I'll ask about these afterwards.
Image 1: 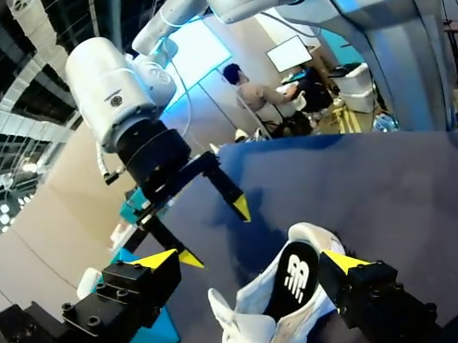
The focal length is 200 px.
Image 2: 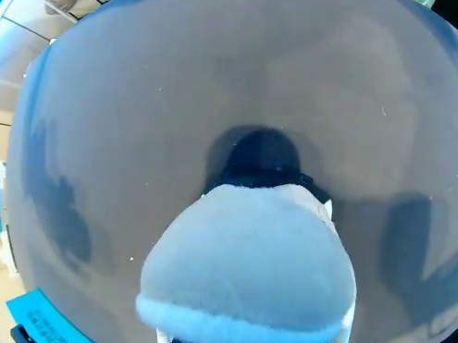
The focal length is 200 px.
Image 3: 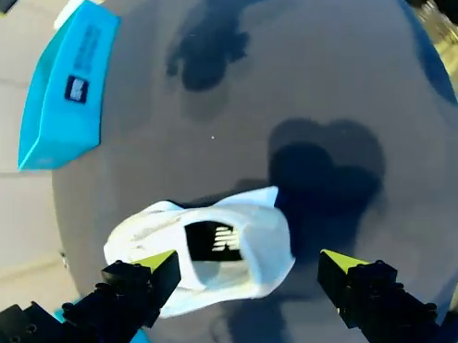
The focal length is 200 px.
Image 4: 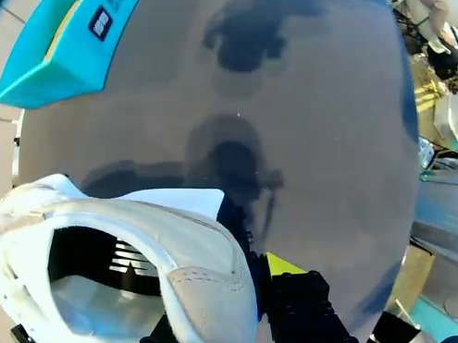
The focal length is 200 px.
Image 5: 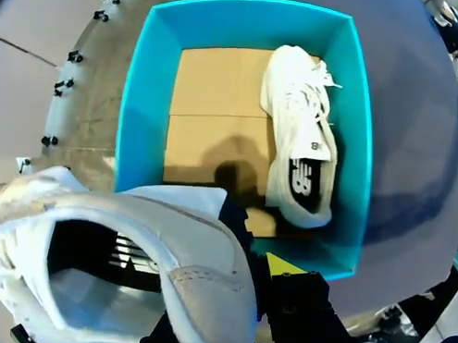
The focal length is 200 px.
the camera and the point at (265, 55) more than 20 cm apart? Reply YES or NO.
YES

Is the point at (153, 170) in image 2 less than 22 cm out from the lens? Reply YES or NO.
YES

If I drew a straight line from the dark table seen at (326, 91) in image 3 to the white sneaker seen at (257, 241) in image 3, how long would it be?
19.1 cm

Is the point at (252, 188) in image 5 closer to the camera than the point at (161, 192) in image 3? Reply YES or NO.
NO

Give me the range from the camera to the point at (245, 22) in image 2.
14.7 cm

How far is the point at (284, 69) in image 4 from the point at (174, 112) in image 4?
18.3 cm

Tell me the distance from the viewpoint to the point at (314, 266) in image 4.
28.1 cm

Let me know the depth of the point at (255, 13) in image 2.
14.5 cm

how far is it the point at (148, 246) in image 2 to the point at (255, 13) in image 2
24.2 cm

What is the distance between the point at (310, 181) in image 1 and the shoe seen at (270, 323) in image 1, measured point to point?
34.8 cm

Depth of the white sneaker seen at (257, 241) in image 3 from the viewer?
12.6 cm

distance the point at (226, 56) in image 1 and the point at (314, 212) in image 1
168.8 cm

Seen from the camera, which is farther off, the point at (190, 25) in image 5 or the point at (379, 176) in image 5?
The point at (379, 176) in image 5

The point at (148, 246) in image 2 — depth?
15.7 cm

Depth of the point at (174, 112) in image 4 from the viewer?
27.6 cm

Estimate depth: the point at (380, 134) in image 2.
11.8 cm

